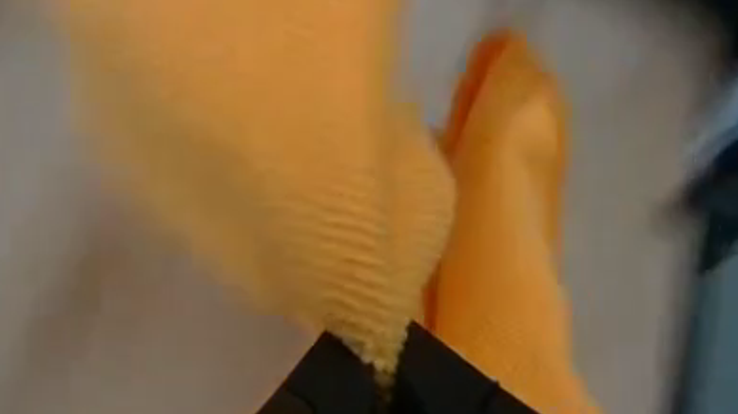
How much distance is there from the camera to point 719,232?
45.6 centimetres

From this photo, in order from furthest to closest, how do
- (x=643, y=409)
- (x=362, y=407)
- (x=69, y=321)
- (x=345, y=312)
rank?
(x=643, y=409) > (x=69, y=321) > (x=345, y=312) > (x=362, y=407)

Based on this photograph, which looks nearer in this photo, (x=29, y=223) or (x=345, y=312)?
(x=345, y=312)

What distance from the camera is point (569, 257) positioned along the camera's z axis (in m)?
0.393

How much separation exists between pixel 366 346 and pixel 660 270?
38.1 cm

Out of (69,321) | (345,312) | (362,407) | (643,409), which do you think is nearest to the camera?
(362,407)

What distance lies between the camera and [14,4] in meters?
0.308

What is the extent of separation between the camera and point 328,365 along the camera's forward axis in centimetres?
8.0

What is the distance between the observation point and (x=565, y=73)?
453 mm

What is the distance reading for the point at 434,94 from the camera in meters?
0.405

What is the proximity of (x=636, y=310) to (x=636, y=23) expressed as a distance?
23.7 cm

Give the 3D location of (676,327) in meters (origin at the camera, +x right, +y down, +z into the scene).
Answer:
(0.193, 0.077, 0.401)

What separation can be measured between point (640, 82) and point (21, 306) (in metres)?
0.438

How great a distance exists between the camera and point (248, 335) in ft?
0.953

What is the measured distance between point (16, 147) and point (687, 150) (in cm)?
44.2

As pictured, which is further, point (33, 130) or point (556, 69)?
point (556, 69)

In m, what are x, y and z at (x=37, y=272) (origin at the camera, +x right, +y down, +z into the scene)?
(-0.151, 0.030, 0.266)

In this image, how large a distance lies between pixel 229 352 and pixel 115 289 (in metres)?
0.061

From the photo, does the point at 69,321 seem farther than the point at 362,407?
Yes

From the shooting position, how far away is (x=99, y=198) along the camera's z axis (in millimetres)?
289

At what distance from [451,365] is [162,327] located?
227 mm

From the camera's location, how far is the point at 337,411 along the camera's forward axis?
2.64 inches

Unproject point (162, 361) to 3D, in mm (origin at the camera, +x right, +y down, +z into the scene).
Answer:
(-95, 71, 273)
